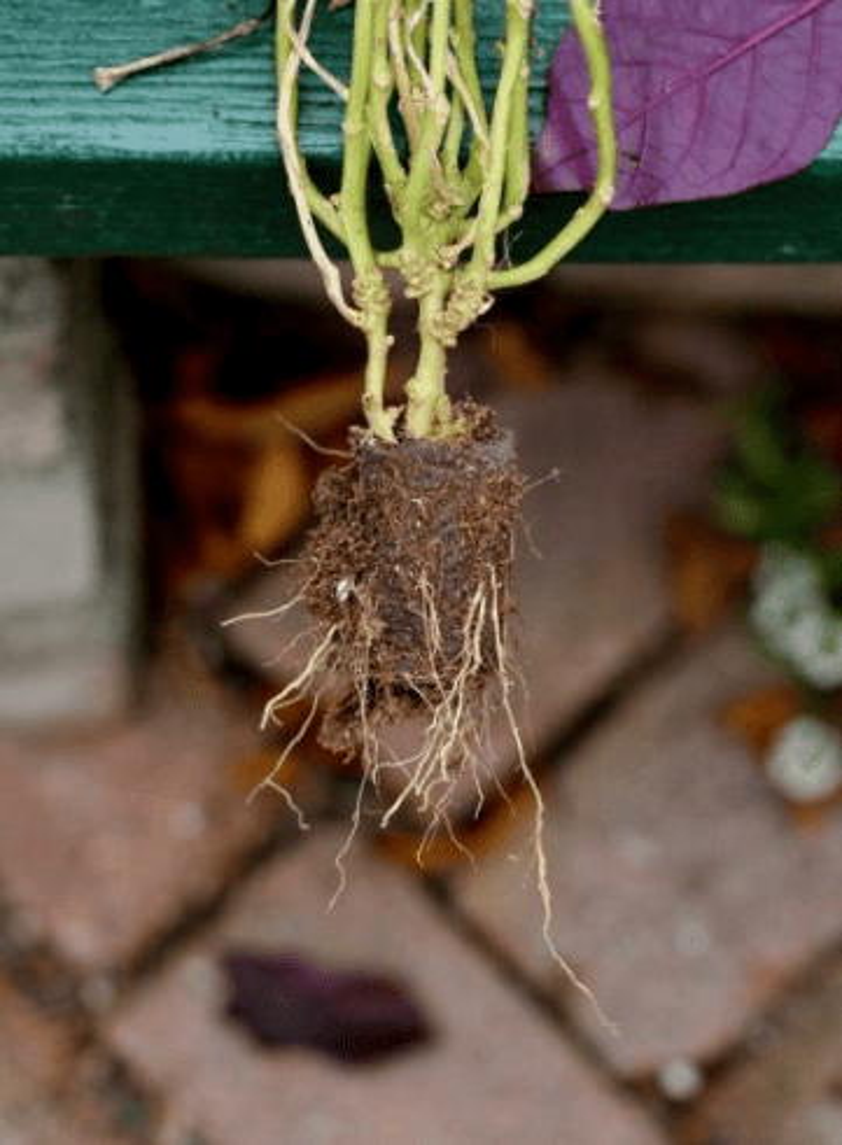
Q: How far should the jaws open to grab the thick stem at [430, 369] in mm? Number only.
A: 5
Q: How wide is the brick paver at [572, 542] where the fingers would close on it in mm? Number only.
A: 91
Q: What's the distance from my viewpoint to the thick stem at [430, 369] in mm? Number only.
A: 421
